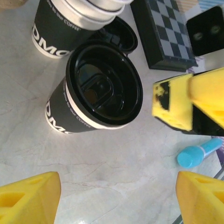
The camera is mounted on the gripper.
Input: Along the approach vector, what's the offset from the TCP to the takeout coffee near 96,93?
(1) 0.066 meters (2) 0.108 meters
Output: 2
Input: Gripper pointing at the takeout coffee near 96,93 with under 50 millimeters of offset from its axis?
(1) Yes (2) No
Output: 1
